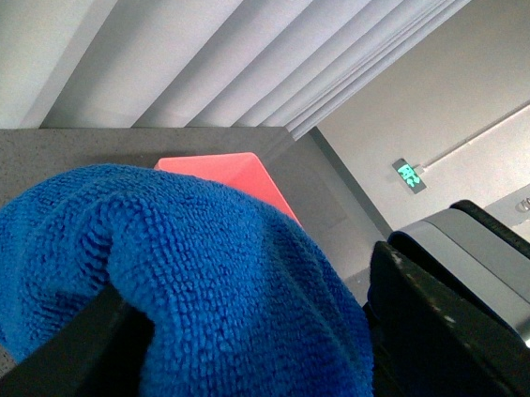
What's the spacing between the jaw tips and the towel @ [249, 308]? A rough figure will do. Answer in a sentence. The towel is 2cm away.
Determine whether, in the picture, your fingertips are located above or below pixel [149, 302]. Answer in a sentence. The fingertips appear above pixel [149, 302] in the picture.
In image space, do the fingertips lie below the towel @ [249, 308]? No.
